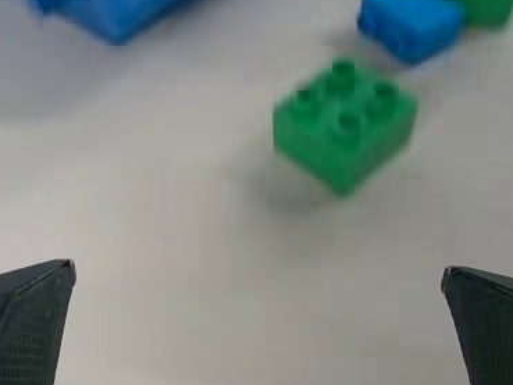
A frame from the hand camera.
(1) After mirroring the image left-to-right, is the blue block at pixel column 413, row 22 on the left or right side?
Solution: left
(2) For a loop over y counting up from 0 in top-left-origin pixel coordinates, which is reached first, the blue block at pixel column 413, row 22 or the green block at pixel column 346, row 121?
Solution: the blue block
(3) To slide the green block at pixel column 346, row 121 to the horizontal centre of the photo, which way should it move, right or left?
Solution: left
